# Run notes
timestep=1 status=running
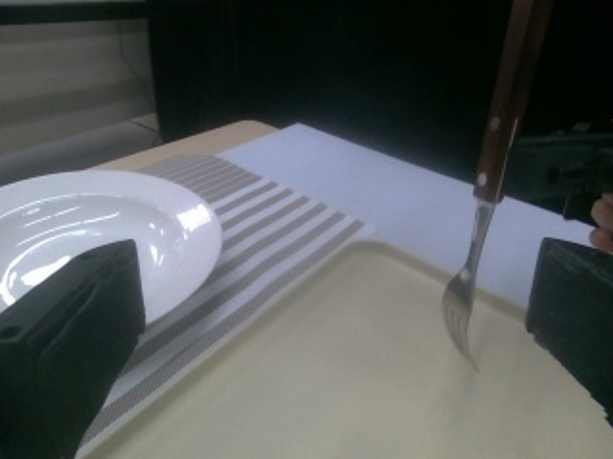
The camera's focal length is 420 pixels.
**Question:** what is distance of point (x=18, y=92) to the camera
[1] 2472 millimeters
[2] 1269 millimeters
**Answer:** 2

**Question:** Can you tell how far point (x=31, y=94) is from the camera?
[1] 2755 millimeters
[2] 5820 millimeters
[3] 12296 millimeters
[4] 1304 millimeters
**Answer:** 4

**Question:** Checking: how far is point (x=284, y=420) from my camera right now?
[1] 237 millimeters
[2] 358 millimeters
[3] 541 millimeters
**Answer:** 1

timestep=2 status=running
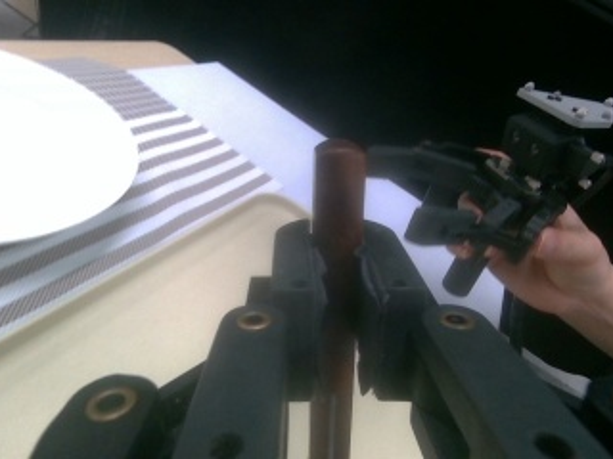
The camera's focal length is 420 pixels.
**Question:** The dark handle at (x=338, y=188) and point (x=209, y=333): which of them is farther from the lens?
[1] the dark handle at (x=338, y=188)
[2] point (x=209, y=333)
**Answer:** 2

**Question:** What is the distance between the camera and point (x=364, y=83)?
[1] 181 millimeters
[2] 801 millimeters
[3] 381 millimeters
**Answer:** 2

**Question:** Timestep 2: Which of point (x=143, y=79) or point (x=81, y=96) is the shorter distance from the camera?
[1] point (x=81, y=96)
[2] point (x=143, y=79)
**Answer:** 1

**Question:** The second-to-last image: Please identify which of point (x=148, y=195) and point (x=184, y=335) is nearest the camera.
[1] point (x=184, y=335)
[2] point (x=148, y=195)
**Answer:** 1

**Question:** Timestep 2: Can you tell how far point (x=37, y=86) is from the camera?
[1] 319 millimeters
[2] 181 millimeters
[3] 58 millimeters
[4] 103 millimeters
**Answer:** 1

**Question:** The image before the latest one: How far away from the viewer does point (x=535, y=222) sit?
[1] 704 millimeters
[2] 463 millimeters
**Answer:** 2

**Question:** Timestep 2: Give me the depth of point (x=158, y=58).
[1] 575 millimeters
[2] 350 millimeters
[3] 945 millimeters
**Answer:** 1

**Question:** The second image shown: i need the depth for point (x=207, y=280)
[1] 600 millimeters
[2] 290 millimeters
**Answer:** 2

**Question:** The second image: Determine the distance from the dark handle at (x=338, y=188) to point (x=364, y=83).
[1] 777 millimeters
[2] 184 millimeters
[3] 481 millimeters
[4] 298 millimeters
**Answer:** 1

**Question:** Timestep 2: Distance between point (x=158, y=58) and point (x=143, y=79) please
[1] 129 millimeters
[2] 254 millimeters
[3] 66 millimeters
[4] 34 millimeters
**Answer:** 1

